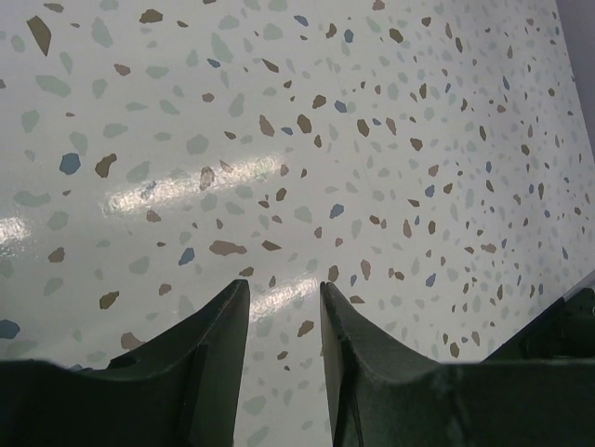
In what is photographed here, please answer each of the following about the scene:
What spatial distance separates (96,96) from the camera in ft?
0.856

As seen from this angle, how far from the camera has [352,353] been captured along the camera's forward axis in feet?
0.252

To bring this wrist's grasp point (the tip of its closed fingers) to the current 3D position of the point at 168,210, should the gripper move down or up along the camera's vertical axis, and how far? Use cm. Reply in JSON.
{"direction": "up", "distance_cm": 3.6}

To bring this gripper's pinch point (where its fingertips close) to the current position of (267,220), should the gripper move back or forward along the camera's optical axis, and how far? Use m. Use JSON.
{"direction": "forward", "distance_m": 0.171}

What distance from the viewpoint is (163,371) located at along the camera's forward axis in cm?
6.0

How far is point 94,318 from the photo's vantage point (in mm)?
250

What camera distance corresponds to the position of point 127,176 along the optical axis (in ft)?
0.876

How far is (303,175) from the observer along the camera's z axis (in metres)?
0.340

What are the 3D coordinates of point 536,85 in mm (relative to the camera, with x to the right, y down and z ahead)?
(362, -219, 555)

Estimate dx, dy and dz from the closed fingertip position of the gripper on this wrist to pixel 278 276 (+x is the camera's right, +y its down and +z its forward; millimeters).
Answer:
(-14, 19, 171)

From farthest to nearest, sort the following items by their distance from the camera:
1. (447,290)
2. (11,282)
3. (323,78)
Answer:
(447,290), (323,78), (11,282)

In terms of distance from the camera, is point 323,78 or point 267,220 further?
point 323,78

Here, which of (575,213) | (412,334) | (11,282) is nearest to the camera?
(11,282)

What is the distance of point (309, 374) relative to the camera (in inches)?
12.83

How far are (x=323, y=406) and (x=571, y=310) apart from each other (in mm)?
422

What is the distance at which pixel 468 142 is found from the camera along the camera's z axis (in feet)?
1.516

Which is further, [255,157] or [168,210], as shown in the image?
[255,157]

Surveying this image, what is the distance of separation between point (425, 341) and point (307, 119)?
0.879 ft

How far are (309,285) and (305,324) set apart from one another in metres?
0.035

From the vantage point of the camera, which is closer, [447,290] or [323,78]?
[323,78]

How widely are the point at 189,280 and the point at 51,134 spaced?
0.457 feet

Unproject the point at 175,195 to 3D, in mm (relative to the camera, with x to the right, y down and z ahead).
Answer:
(-100, -25, 283)

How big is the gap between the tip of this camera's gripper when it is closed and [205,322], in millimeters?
55

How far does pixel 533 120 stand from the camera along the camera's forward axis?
541 mm

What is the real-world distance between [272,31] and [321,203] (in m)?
0.167

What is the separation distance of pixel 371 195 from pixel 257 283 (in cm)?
15.2

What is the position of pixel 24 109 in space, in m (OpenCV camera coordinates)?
(-0.187, -0.078, 0.240)
